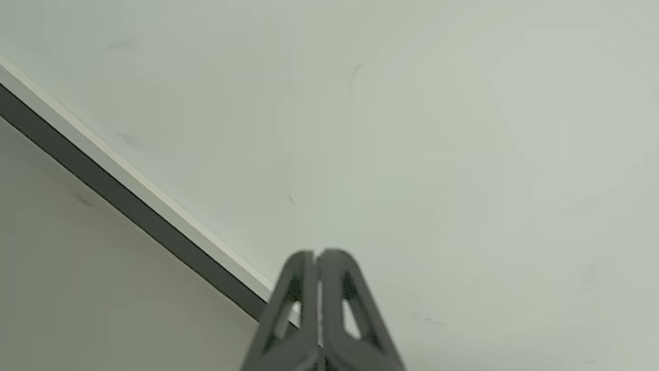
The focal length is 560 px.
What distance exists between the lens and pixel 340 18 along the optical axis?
0.610 m

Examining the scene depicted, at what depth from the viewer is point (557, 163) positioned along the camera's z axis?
2.240ft

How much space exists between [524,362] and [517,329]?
0.075 metres

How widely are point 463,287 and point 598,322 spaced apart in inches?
8.24

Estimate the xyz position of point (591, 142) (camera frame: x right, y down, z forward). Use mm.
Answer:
(308, -50, 664)

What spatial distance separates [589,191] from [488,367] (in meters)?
0.341

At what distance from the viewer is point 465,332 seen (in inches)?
33.00

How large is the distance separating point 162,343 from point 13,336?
190 millimetres

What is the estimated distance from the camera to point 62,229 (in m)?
0.671

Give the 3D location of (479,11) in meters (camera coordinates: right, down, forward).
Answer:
(0.157, -0.182, 0.599)

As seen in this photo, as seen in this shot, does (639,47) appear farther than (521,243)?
No

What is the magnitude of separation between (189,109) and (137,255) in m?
0.221

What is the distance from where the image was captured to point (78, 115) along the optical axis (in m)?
0.688

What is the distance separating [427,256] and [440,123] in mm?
202

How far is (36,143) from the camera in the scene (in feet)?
2.328

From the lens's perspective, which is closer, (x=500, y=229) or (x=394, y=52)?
(x=394, y=52)

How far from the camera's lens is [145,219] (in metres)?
0.764

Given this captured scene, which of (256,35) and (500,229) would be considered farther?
(500,229)

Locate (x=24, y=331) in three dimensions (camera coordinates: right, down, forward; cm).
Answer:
(-32.2, 15.4, 55.6)

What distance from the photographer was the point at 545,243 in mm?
743

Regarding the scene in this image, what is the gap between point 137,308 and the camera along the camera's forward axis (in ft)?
2.271
